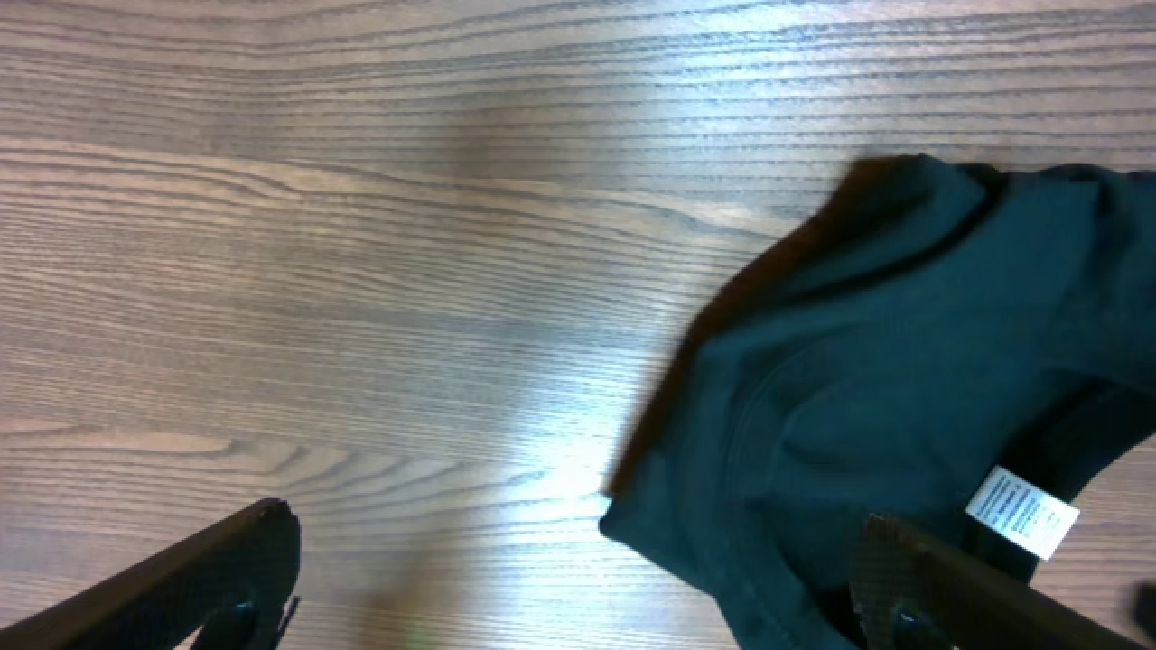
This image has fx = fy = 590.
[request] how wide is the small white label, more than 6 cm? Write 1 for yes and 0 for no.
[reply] 0
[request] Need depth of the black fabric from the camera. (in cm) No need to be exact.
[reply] 28 cm
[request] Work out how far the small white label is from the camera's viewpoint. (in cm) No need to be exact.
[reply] 30 cm
